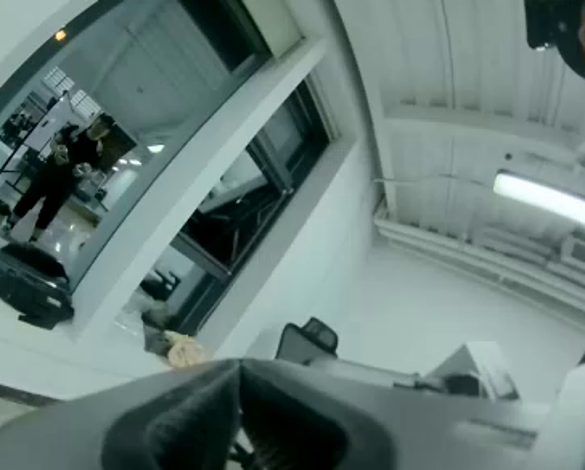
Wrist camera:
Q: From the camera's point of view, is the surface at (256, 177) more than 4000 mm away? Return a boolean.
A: False
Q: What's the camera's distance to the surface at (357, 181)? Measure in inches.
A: I'd say 79.2 in.
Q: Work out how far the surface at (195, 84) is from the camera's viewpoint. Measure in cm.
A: The depth is 253.3 cm.
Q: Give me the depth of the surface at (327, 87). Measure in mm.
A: I'd estimate 1555 mm.
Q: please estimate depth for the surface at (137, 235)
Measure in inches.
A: Approximately 32.4 in.
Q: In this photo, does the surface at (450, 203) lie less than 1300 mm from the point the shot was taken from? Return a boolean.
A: False
